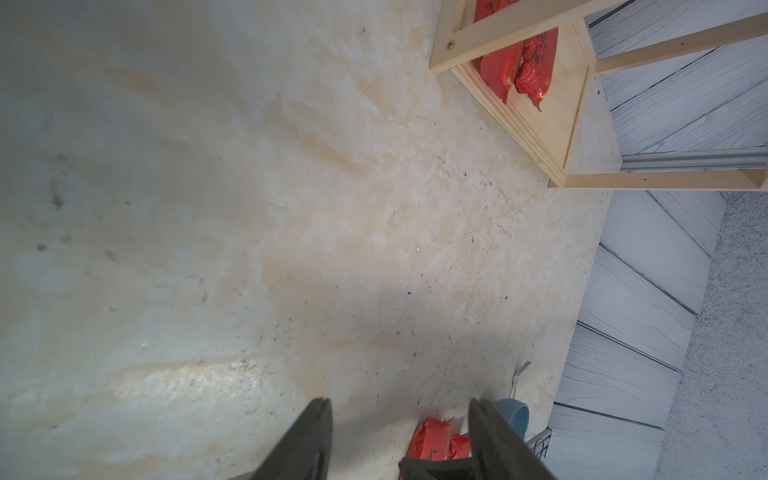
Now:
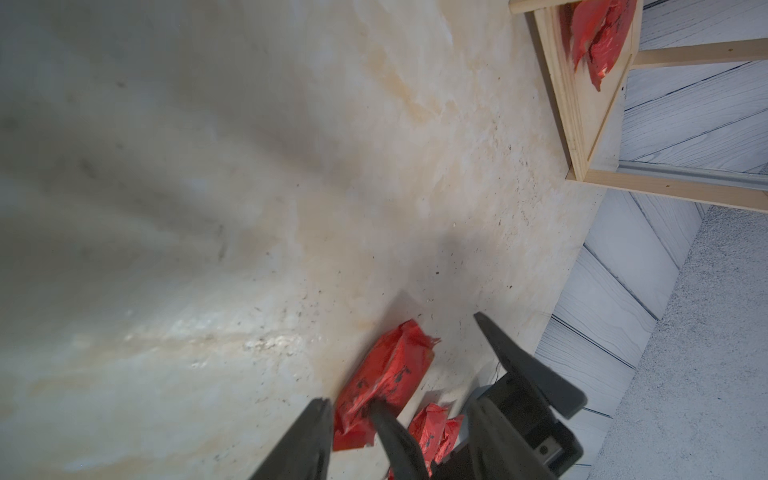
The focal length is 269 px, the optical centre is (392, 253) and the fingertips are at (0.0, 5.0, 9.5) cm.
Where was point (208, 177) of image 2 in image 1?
[186, 247]
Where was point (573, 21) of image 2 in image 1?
[481, 70]
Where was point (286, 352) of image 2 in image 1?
[267, 371]
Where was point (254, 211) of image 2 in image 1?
[224, 265]
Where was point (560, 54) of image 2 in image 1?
[486, 93]
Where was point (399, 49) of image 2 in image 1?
[328, 128]
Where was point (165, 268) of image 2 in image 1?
[163, 313]
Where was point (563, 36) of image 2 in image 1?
[484, 80]
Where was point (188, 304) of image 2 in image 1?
[182, 337]
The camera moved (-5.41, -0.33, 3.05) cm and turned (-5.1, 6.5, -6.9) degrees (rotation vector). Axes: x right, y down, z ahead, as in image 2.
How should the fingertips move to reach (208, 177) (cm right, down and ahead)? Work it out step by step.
Match in image 1: (186, 247)
Lens distortion: small
Without the rotation = (186, 247) rotated by (5.1, -6.5, 6.9) degrees = (134, 191)
Parallax in x = 134 - 208 = -74 px
Pixels from centre = 134 - 392 = -258 px
Depth = (focal length * move right - pixels from centre * move ahead) / parallax = (269 * (-5.41) - (-258) * 3.05) / (-74) = (-1455.29 - (-786.9)) / (-74) = -668.39 / (-74) = 9.0 cm
Right of the camera ~ -6.2 cm
Down from the camera ~ -2.4 cm
From the fingertips = (right, down, depth) - fingertips = (-6.2, -2.4, 9.0) - (0.0, 5.0, 9.5) = (-6.2, -7.4, -0.5) cm
Between the fingers? no
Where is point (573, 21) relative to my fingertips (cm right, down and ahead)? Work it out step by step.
Match in image 1: (481, 70)
Lens distortion: small
Without the rotation = (481, 70) rotated by (5.1, -6.5, 6.9) degrees = (476, 51)
Parallax in x = 476 - 573 = -97 px
Pixels from centre = 476 - 392 = 84 px
Depth = (focal length * move right - pixels from centre * move ahead) / parallax = (269 * (-5.41) - 84 * 3.05) / (-97) = (-1455.29 - 256.2) / (-97) = -1711.49 / (-97) = 17.6 cm
Right of the camera ~ 11.7 cm
Down from the camera ~ -14.3 cm
From the fingertips = (right, down, depth) - fingertips = (11.7, -14.3, 17.6) - (0.0, 5.0, 9.5) = (11.7, -19.3, 8.1) cm
Between the fingers? no
